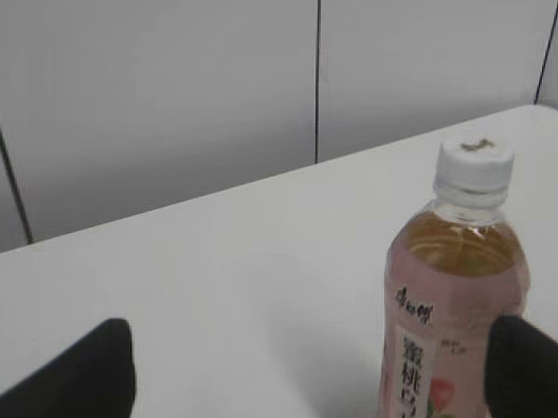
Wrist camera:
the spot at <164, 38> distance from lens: 22.9 inches.
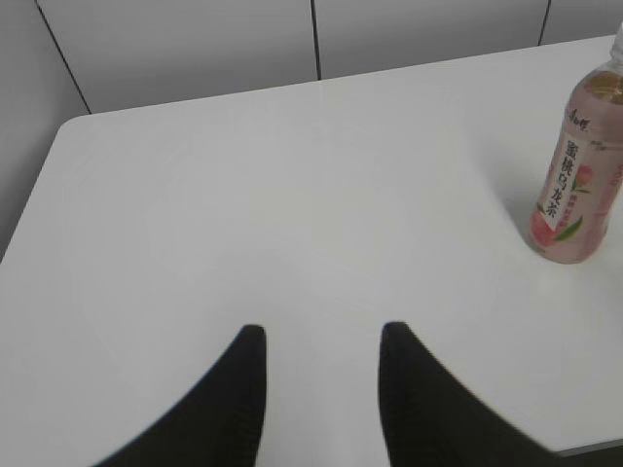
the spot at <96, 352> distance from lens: 16.6 inches.
